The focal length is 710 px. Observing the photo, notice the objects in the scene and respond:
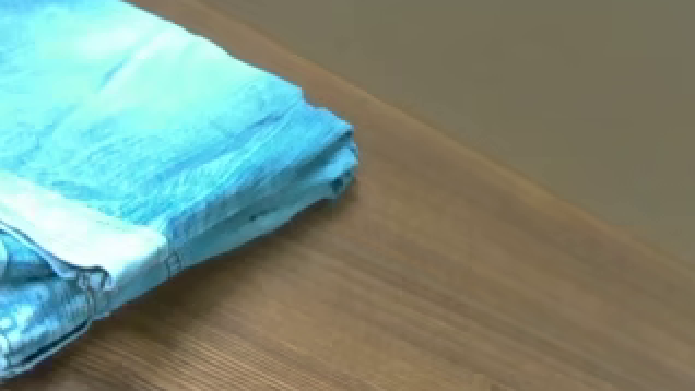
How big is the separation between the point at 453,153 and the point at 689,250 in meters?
0.24

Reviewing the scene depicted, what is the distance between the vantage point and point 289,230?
413mm

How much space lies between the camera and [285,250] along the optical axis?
0.40m

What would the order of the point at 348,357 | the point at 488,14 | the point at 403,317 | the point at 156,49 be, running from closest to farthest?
the point at 348,357
the point at 403,317
the point at 156,49
the point at 488,14

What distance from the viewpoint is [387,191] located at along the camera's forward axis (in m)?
0.50

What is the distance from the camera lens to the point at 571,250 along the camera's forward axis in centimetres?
54.0

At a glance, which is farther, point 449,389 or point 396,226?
point 396,226

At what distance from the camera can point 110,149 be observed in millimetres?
369

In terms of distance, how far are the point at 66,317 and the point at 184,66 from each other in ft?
0.71

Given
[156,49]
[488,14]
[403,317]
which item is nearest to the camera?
[403,317]

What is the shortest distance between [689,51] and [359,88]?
0.27 m

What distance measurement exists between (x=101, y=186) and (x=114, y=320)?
0.06m

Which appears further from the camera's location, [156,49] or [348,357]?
[156,49]

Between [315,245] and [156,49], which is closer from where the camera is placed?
[315,245]

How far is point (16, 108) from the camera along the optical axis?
371 mm

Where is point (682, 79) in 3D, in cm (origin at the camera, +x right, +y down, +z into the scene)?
(27.2, -9.5, 54.2)

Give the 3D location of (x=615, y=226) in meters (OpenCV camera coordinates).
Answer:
(0.242, 0.028, 0.615)

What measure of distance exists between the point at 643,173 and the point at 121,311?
44.8 centimetres

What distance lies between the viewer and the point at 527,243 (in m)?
0.52

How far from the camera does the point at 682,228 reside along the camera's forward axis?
0.60m

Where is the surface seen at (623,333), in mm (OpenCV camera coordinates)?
(194, 98, 475)

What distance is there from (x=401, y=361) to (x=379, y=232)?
4.17 inches

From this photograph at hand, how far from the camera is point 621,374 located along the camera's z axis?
1.416 feet
